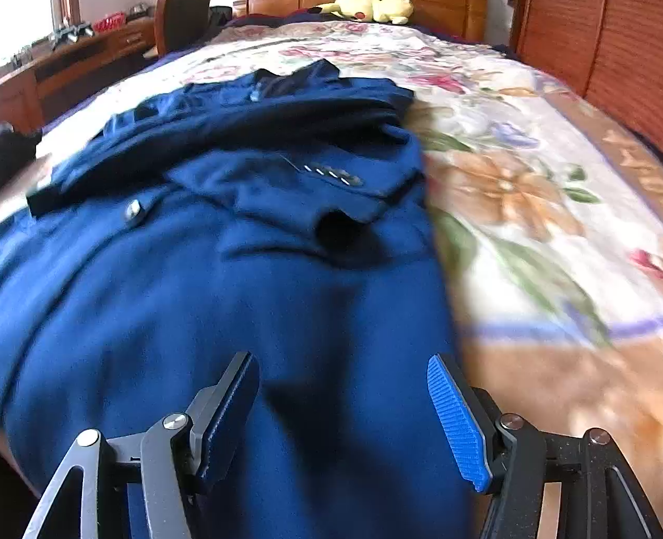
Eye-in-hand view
[request] Estimate the distance that separates pixel (277, 353) and pixel (363, 257). Use inches. Answer in a sentence.
[reply] The distance separating pixel (277, 353) and pixel (363, 257) is roughly 3.0 inches.
[request] Tell me if pixel (495, 51) is farther away than pixel (347, 230). Write 1 for yes and 0 for no.
[reply] 1
[request] What distance separates pixel (495, 51) from pixel (66, 291)? Use inches. Answer in a sentence.
[reply] The segment joining pixel (495, 51) and pixel (66, 291) has a length of 65.6 inches.
[request] How far do you reckon pixel (93, 310) is from pixel (397, 186)? Use inches. Answer in a sentence.
[reply] distance from pixel (93, 310) to pixel (397, 186) is roughly 9.1 inches
[request] From the camera, how far is pixel (363, 257)? Use inches. Answer in a sentence.
[reply] The camera depth at pixel (363, 257) is 7.4 inches.
[request] Can you tell how far pixel (93, 310) is from the camera? Use inches. Answer in a sentence.
[reply] The distance between the camera and pixel (93, 310) comes out to 6.2 inches.
[request] Estimate depth: pixel (277, 353). Use inches. Answer in a sentence.
[reply] The camera depth at pixel (277, 353) is 5.6 inches.
